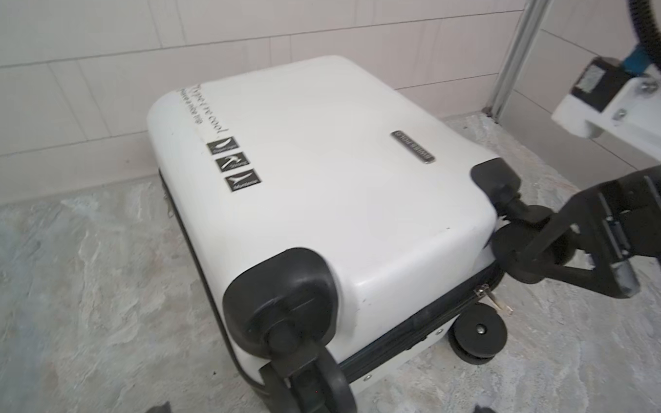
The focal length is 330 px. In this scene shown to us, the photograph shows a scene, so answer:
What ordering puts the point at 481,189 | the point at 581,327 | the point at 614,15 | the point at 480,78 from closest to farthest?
the point at 481,189 → the point at 581,327 → the point at 614,15 → the point at 480,78

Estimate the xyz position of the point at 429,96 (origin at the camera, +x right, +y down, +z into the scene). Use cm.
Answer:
(23.0, -23.7, 80.0)

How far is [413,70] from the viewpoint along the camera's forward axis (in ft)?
2.414

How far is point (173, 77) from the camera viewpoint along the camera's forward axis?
0.567 meters

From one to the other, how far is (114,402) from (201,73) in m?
0.478

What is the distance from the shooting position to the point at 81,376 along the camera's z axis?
362 mm

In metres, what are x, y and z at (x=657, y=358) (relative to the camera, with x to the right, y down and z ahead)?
(0.413, 0.181, 0.415)

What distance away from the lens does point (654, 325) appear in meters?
0.447

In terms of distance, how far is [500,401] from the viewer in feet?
1.206

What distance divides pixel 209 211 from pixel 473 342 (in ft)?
1.052

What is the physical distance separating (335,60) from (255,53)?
198 millimetres

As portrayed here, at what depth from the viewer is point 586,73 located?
0.834ft

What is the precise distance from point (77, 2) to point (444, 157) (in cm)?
52.5

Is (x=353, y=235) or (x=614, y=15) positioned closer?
(x=353, y=235)

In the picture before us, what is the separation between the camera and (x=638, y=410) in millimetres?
370

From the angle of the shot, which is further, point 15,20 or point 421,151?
point 15,20

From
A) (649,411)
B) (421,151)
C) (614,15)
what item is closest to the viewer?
(421,151)

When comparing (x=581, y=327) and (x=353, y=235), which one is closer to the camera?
(x=353, y=235)

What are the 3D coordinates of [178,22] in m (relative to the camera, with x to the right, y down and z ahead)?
(-0.236, -0.262, 0.522)

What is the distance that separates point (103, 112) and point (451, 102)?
0.738 m

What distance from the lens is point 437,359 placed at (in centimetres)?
39.7

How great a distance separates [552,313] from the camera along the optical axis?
45.2cm

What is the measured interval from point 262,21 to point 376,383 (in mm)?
543
